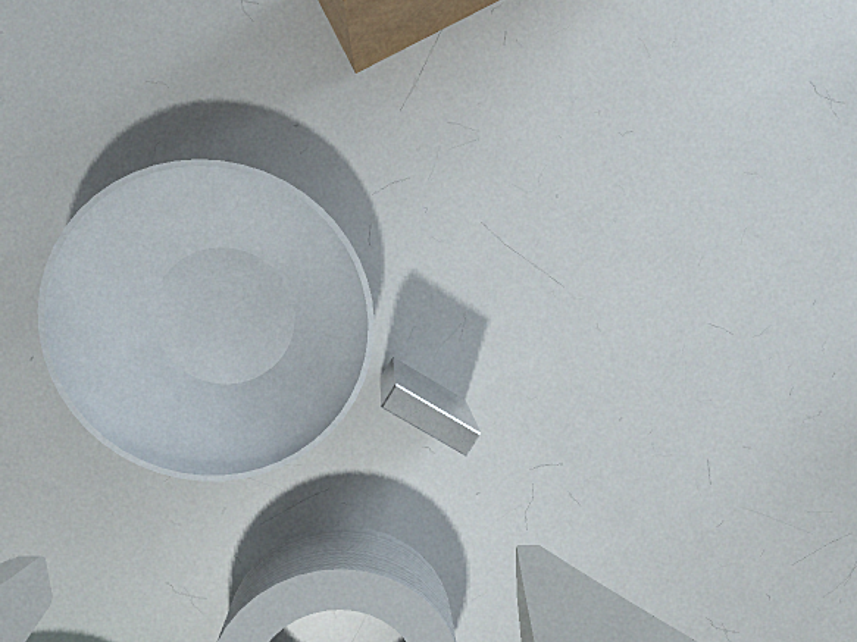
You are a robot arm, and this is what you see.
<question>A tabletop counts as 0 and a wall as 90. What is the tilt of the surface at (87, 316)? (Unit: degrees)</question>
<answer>40</answer>
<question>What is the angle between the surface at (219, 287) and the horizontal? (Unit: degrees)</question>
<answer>0</answer>
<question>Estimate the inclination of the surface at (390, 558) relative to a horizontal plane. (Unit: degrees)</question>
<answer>90</answer>
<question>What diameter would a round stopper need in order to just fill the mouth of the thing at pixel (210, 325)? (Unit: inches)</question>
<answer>5.3</answer>
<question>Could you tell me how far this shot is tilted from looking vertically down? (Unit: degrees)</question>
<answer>9</answer>
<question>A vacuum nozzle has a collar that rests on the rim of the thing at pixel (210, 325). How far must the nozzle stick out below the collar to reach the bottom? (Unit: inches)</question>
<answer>1.2</answer>
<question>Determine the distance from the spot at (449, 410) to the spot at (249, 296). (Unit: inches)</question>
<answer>4.3</answer>
